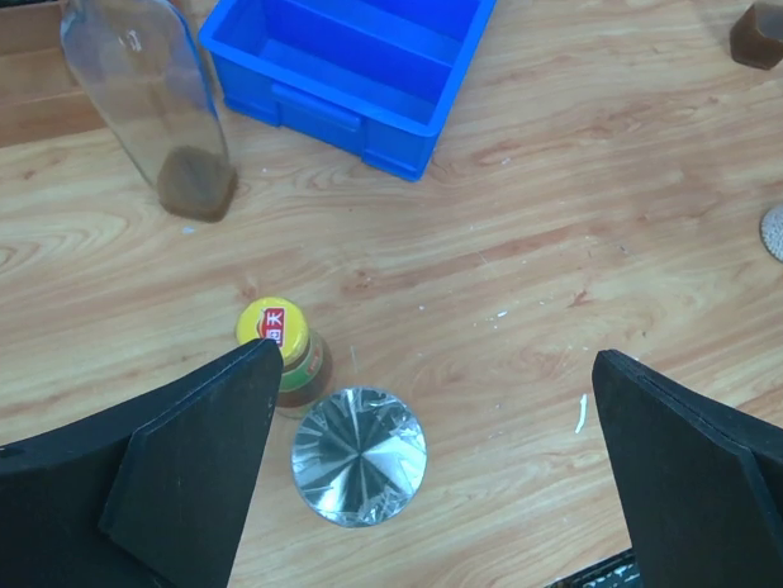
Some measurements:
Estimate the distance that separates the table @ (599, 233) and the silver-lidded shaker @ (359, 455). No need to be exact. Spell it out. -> Three hundred thirty-eight millimetres
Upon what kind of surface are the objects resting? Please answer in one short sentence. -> The objects are resting on a light brown surface with a wood-grain pattern.
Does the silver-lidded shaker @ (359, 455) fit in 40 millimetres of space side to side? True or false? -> False
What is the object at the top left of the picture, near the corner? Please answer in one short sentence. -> It is a transparent bottle-shaped container.
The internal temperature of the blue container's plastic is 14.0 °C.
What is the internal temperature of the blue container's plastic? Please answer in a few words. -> 14.0 °C
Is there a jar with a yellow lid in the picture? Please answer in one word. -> Yes
